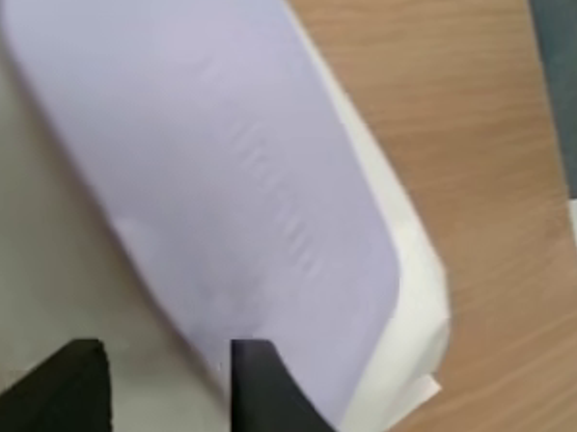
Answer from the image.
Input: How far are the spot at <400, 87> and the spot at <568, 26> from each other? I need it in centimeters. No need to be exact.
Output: Around 10 cm.
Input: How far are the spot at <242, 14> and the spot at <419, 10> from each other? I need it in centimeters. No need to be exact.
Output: Around 18 cm.
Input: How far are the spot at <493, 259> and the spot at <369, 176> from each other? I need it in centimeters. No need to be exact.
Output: Around 16 cm.
